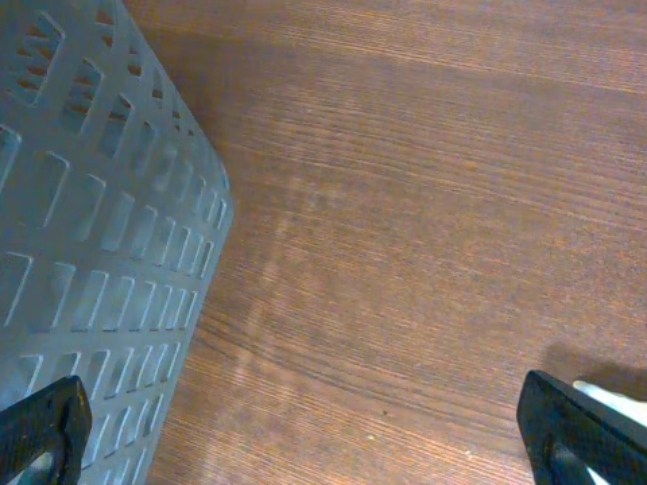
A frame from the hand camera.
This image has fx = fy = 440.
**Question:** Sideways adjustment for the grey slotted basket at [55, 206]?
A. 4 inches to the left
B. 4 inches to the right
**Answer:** A. 4 inches to the left

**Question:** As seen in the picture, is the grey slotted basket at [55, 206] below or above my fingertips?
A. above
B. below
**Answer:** A. above

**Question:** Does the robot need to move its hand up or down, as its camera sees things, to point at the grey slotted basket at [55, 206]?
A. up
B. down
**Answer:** A. up

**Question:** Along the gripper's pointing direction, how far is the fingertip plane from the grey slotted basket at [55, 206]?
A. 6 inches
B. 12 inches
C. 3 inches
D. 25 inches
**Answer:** C. 3 inches

